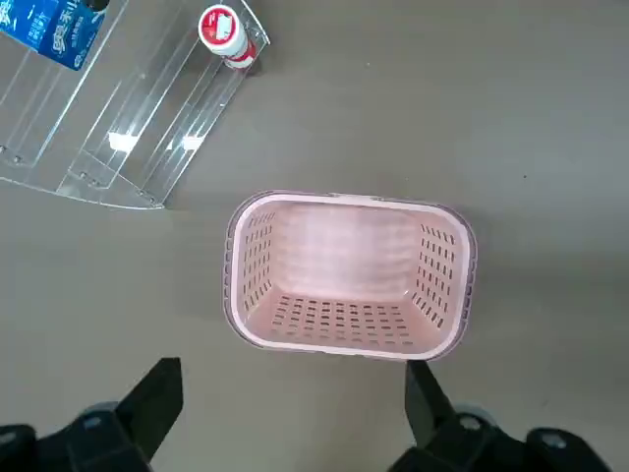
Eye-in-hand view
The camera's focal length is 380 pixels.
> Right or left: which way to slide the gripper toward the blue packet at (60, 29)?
left
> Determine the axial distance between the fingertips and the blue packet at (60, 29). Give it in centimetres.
23.2
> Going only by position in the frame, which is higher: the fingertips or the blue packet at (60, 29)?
the blue packet at (60, 29)
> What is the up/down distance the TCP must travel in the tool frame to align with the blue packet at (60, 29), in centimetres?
up by 22.6
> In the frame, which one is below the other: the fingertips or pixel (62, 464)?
pixel (62, 464)
